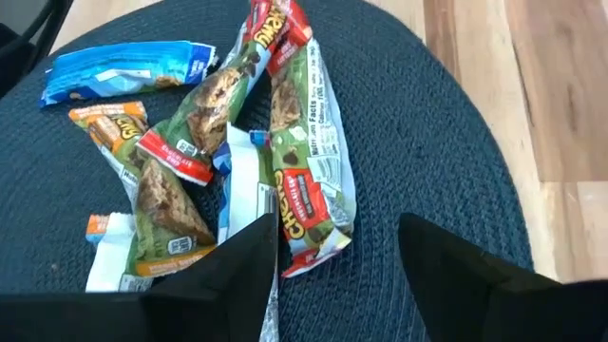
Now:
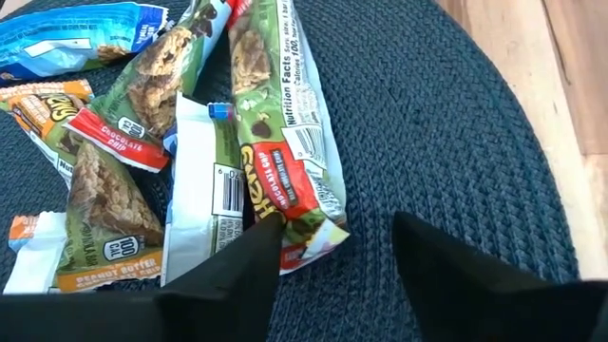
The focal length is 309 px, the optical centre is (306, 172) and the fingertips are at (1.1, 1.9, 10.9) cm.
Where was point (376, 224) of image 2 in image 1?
[383, 237]
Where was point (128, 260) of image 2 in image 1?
[185, 255]
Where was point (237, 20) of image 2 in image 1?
[277, 70]
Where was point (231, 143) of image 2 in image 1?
[269, 166]
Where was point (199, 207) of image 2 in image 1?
[246, 216]
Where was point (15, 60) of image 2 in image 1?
[85, 83]
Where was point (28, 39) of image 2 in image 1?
[99, 68]
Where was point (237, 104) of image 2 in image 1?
[272, 139]
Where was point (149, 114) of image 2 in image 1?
[202, 138]
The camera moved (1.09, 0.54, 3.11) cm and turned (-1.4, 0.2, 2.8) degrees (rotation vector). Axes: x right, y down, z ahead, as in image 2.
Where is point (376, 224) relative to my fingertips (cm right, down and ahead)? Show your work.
Same point in image 1: (383, 237)
Lens distortion: small
Without the rotation = (383, 237) rotated by (1.4, -0.2, -2.8) degrees = (384, 225)
Shift in x = 384 - 376 = 8 px, too small to triangulate
Depth ≈ 11.2 cm
Right of the camera = (x - centre x) * depth / focal length = (376 - 306) * 11.2 / 309 = 2.5 cm
Down from the camera = (y - centre y) * depth / focal length = (224 - 172) * 11.2 / 309 = 1.9 cm
Offset = (right, down, depth) - fingertips = (2.5, 1.9, 11.2) - (1.1, 1.9, 10.9) = (1.4, 0.0, 0.3) cm
Between the fingers? yes
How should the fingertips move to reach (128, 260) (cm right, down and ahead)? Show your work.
Same point in image 1: (185, 255)
Lens distortion: small
Without the rotation = (185, 255) rotated by (1.4, -0.2, -2.8) degrees = (189, 253)
Shift in x = 189 - 128 = 61 px
Pixels from centre = 189 - 306 = -117 px
Depth = (focal length * move right - pixels from centre * move ahead) / shift = (309 * 1.09 - (-117) * 3.11) / 61 = (336.81 - (-363.87)) / 61 = 700.68 / 61 = 11.5 cm
Right of the camera = (x - centre x) * depth / focal length = (128 - 306) * 11.5 / 309 = -6.6 cm
Down from the camera = (y - centre y) * depth / focal length = (260 - 172) * 11.5 / 309 = 3.3 cm
Offset = (right, down, depth) - fingertips = (-6.6, 3.3, 11.5) - (1.1, 1.9, 10.9) = (-7.7, 1.4, 0.6) cm
Between the fingers? no
